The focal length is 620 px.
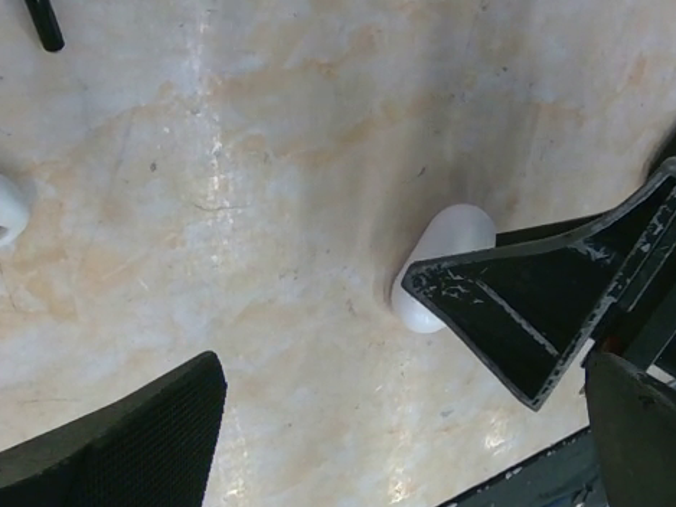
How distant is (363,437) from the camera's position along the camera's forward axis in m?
0.335

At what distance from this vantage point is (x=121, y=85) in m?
0.209

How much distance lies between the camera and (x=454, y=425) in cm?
38.0

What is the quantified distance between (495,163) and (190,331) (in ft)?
0.558

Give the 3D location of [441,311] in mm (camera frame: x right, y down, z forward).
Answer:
(44, 25, 259)

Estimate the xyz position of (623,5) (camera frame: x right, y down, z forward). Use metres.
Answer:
(0.153, -0.134, 0.326)

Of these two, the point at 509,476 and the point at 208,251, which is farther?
the point at 509,476

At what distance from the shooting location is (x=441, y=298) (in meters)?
0.257

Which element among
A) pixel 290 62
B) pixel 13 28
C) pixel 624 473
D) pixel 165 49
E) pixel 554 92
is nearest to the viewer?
pixel 624 473

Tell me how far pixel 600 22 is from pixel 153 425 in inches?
12.20

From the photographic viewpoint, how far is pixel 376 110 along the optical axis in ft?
0.867

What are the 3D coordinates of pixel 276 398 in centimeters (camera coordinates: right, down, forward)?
(-2.8, 6.7, 29.1)

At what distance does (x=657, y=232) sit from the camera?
19.1 centimetres

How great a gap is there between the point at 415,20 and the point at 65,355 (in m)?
0.186

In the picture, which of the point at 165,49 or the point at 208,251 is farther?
the point at 208,251

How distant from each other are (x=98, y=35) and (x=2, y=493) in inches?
6.39

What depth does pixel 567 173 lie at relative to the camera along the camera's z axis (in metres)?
0.350

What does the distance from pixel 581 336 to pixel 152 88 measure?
169 mm

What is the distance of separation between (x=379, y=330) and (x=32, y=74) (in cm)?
18.5

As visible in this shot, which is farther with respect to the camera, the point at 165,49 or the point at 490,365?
the point at 490,365

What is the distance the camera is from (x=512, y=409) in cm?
41.0

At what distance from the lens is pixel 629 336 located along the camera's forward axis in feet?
0.711

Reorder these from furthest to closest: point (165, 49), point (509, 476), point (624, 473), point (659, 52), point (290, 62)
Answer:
point (509, 476) > point (659, 52) > point (290, 62) > point (165, 49) > point (624, 473)
